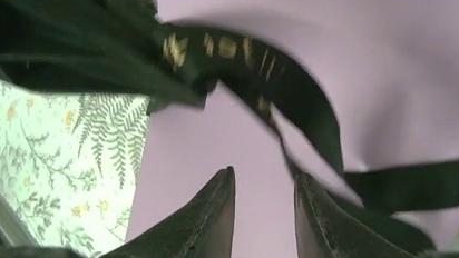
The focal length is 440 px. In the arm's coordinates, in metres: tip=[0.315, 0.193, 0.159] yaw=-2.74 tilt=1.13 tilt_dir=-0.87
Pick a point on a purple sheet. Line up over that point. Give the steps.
Purple sheet: pixel (448, 1)
Where the gripper would land: (368, 189)
Gap right in the image ≈ 0.048 m
Gap up in the image ≈ 0.095 m
Image right, in the arm's axes = (cos(yaw), sin(yaw)) = (cos(-2.74), sin(-2.74)) = (-0.920, -0.391)
Image up, in the arm's axes = (-sin(yaw), cos(yaw)) = (0.391, -0.920)
Move = gap right · image right + gap up · image up = 0.048 · (-0.920, -0.391) + 0.095 · (0.391, -0.920) = (-0.007, -0.106) m
New position = tip + move = (0.315, 0.193) + (-0.007, -0.106) = (0.308, 0.087) m
Length of the move = √((-0.007)² + (-0.106)²) = 0.106 m
Lined up already (within 0.02 m)? 0.106 ≥ 0.02, so no
